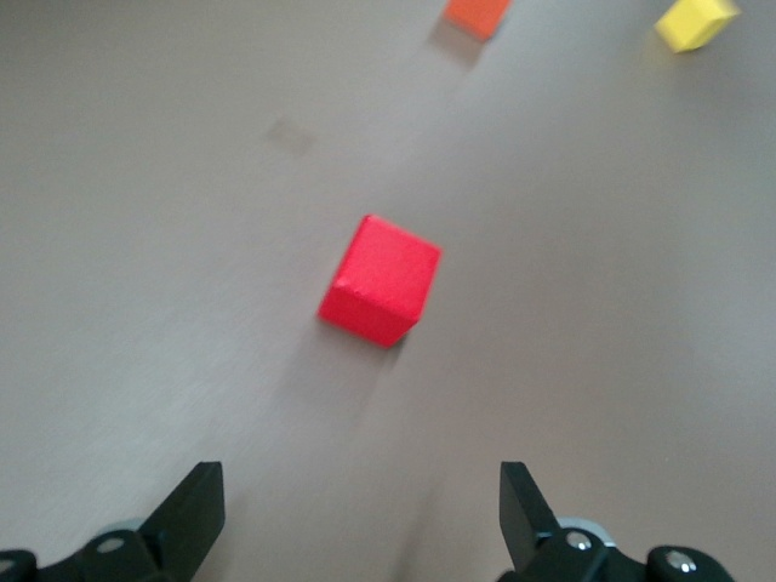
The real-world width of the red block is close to 0.050 metres.
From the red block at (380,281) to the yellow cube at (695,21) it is 0.583 metres.
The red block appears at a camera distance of 0.245 metres.
